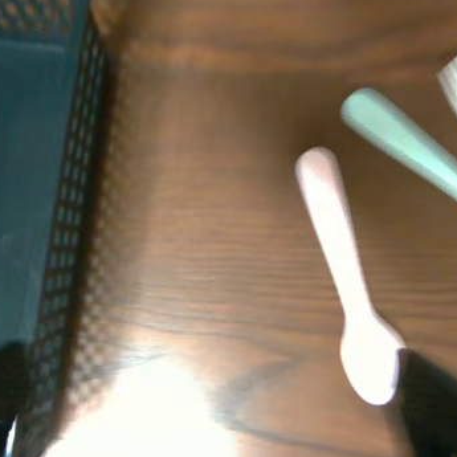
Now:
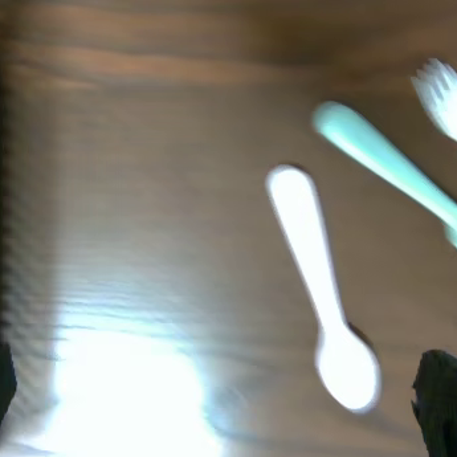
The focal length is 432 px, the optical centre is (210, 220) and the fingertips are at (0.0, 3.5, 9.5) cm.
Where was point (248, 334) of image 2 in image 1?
[270, 318]
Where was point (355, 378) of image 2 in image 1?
[379, 370]
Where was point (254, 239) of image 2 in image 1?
[281, 220]
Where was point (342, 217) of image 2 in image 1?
[368, 202]
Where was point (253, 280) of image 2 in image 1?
[278, 262]
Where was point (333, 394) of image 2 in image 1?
[354, 386]
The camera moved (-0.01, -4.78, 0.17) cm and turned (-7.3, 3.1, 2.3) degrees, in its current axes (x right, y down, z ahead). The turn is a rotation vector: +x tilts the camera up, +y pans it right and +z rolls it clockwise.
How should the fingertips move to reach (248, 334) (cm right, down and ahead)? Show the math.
Same point in image 1: (270, 318)
Lens distortion: small
With the camera's turn undone = (270, 318) rotated by (7.3, -3.1, -2.3) degrees = (248, 259)
Parallax in y = 259 - 334 = -75 px
Pixels from centre = 259 - 220 = 39 px
Depth = (focal length * move down - pixels from centre * move ahead) / parallax = (432 * (-4.78) - 39 * 0.17) / (-75) = (-2064.96 - 6.63) / (-75) = -2071.59 / (-75) = 27.6 cm
Right of the camera = (x - centre x) * depth / focal length = (248 - 210) * 27.6 / 432 = 2.4 cm
Down from the camera = (y - centre y) * depth / focal length = (334 - 220) * 27.6 / 432 = 7.3 cm
Offset = (right, down, depth) - fingertips = (2.4, 7.3, 27.6) - (0.0, 3.5, 9.5) = (2.4, 3.8, 18.1) cm
Between the fingers? no
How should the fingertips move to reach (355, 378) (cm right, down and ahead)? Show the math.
Same point in image 1: (379, 370)
Lens distortion: small
With the camera's turn undone = (379, 370) rotated by (7.3, -3.1, -2.3) degrees = (352, 302)
Parallax in y = 302 - 378 = -76 px
Pixels from centre = 302 - 220 = 82 px
Depth = (focal length * move down - pixels from centre * move ahead) / parallax = (432 * (-4.78) - 82 * 0.17) / (-76) = (-2064.96 - 13.94) / (-76) = -2078.9 / (-76) = 27.4 cm
Right of the camera = (x - centre x) * depth / focal length = (355 - 210) * 27.4 / 432 = 9.2 cm
Down from the camera = (y - centre y) * depth / focal length = (378 - 220) * 27.4 / 432 = 10.0 cm
Offset = (right, down, depth) - fingertips = (9.2, 10.0, 27.4) - (0.0, 3.5, 9.5) = (9.2, 6.5, 17.9) cm
Between the fingers? no
